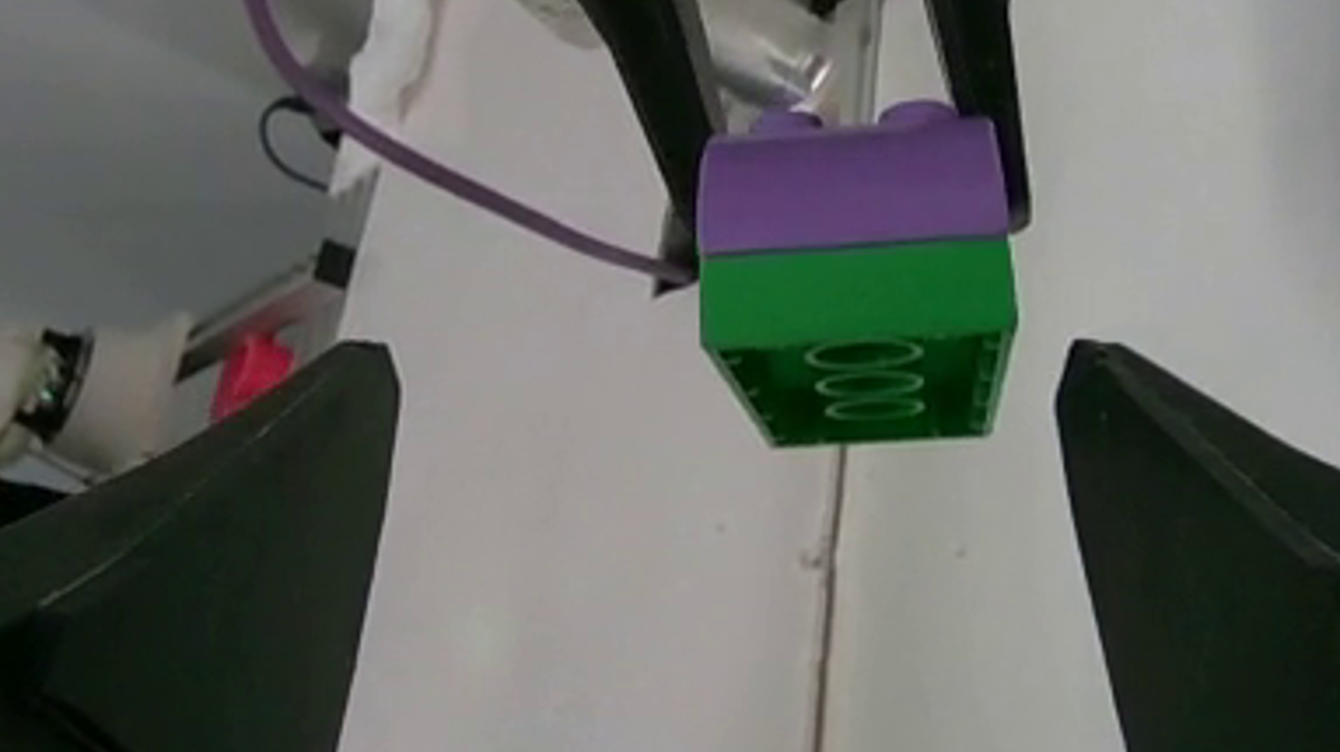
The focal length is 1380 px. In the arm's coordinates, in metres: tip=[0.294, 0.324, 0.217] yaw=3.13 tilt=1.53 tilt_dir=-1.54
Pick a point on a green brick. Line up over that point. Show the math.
Green brick: at (879, 341)
Spot straight below the gripper: (768, 391)
Gap right in the image ≈ 0.019 m
Gap up in the image ≈ -0.004 m
Image right, in the arm's axes = (cos(yaw), sin(yaw)) = (cos(3.13), sin(3.13)) = (-1.000, 0.012)
Image up, in the arm's axes = (-sin(yaw), cos(yaw)) = (-0.012, -1.000)
Move = gap right × image right + gap up × image up = 0.019 × (-1.000, 0.012) + (-0.004) × (-0.012, -1.000) = (-0.019, 0.004) m
Goal = tip + move = (0.294, 0.324) + (-0.019, 0.004) = (0.275, 0.328) m
Distance to move = √((-0.019)² + 0.004²) = 0.019 m
Already lined up (within 0.02 m)? 0.019 < 0.02, so yes
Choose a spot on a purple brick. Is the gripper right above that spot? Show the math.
Purple brick: at (792, 183)
Spot straight below the gripper: (768, 391)
Gap right in the image ≈ 0.017 m
Gap up in the image ≈ 0.013 m
Image right, in the arm's axes = (cos(yaw), sin(yaw)) = (cos(3.13), sin(3.13)) = (-1.000, 0.012)
Image up, in the arm's axes = (-sin(yaw), cos(yaw)) = (-0.012, -1.000)
Move = gap right × image right + gap up × image up = 0.017 × (-1.000, 0.012) + 0.013 × (-0.012, -1.000) = (-0.017, -0.013) m
Goal = tip + move = (0.294, 0.324) + (-0.017, -0.013) = (0.277, 0.311) m
Distance to move = √((-0.017)² + (-0.013)²) = 0.021 m
Lined up (within 0.02 m)? 0.021 ≥ 0.02, so no
